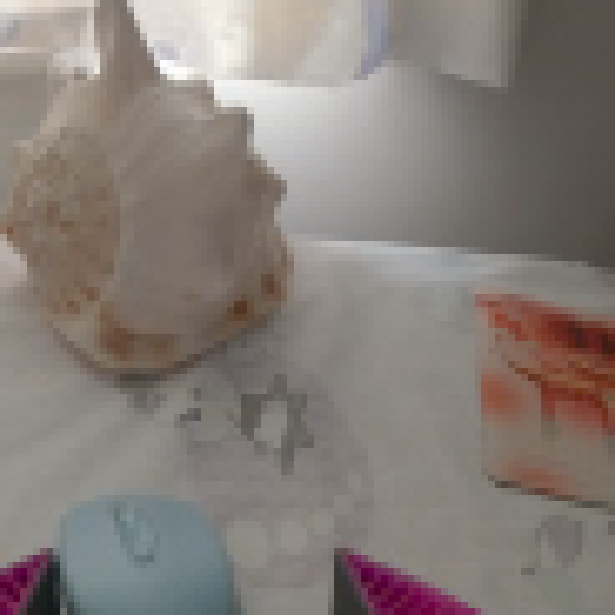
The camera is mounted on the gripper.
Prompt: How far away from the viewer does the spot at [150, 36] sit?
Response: 506 mm

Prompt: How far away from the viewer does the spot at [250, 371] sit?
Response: 319 mm

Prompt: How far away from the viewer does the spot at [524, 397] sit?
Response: 340 mm

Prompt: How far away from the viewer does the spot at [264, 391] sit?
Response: 307 mm

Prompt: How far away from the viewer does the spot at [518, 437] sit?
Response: 309 mm

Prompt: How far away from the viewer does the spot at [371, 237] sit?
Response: 729 mm

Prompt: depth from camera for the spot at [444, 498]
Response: 264 mm

